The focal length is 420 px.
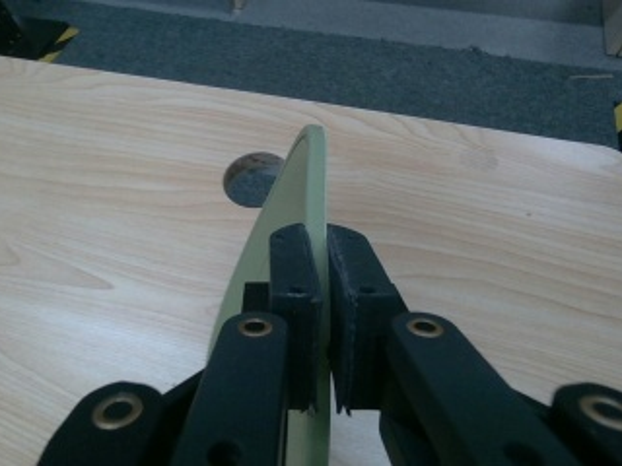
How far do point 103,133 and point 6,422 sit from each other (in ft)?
0.705

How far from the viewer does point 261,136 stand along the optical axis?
321mm

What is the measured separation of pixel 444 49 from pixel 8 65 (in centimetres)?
122.6

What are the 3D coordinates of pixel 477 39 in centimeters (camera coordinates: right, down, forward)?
(50.5, -59.2, 133.1)

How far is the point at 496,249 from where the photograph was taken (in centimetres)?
27.0

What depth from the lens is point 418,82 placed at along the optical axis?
1.234 m

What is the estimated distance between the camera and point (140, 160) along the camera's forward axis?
31.0 centimetres

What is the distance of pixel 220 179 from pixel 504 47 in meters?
1.302

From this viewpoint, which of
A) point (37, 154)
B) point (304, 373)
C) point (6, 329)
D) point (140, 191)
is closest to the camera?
point (304, 373)

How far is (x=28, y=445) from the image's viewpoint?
0.683 ft

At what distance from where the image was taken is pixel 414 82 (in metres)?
1.234

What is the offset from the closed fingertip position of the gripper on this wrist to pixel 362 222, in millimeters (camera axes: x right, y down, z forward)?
(33, -15, 167)

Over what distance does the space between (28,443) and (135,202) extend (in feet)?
0.517

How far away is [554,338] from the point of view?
241 millimetres

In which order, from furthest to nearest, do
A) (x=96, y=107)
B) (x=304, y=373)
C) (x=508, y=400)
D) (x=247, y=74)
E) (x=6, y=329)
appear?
1. (x=247, y=74)
2. (x=96, y=107)
3. (x=6, y=329)
4. (x=304, y=373)
5. (x=508, y=400)

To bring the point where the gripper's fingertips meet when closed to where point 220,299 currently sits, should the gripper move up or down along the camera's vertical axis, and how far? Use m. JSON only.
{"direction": "down", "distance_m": 0.032}

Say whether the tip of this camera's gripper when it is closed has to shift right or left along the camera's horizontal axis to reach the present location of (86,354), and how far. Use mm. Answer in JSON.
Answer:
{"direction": "left", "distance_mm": 130}

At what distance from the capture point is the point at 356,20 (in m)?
1.391

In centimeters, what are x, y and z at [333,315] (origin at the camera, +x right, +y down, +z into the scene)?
(0.5, 1.8, 9.1)

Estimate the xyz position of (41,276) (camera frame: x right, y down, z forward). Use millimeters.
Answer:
(-175, 29, 260)

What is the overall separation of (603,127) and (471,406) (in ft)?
4.405

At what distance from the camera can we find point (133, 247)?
27.1cm

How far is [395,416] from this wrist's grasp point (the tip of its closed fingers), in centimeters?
4.6

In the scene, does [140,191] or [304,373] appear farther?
[140,191]

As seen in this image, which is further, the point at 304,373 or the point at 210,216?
the point at 210,216

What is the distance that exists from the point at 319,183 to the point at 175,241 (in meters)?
0.176
